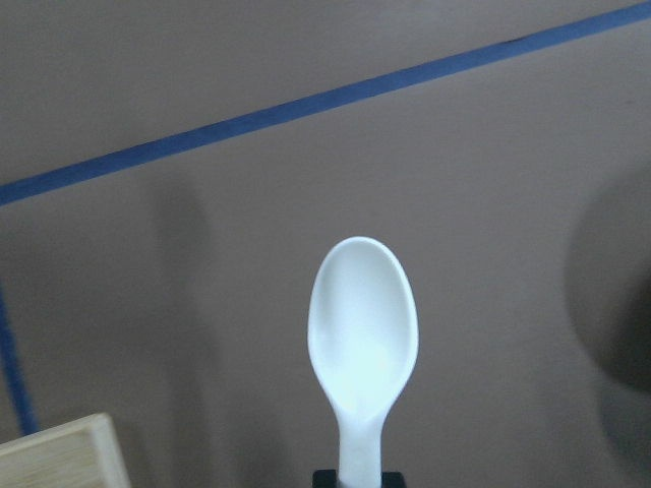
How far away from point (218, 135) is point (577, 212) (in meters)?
0.21

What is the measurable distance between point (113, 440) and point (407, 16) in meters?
0.28

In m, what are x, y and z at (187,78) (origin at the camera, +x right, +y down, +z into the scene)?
(-0.075, -0.091, 0.257)

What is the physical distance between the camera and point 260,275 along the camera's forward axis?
0.26m

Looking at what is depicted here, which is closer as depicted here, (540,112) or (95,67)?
(95,67)

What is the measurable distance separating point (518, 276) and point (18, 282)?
27.2cm

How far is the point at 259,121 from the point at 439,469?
21.8 centimetres

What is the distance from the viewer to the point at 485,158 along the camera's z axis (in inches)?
10.67

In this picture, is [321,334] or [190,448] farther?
[190,448]

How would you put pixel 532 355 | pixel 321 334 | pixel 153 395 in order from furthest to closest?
pixel 532 355 → pixel 153 395 → pixel 321 334

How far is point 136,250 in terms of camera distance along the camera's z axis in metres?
0.25

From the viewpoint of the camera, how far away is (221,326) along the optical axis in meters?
0.26

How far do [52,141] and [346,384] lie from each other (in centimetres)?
20.9

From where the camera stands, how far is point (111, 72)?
254 millimetres

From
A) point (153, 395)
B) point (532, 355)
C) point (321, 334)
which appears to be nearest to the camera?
point (321, 334)

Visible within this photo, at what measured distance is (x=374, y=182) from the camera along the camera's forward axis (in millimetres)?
265

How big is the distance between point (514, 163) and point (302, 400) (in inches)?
7.06

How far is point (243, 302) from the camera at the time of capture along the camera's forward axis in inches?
10.08

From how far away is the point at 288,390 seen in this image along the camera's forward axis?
10.13 inches

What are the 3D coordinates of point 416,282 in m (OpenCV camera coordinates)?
(0.051, 0.020, 0.266)

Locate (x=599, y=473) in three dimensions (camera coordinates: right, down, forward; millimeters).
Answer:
(159, 132, 273)

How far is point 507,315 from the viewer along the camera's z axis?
270mm

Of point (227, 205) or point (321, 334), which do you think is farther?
point (227, 205)
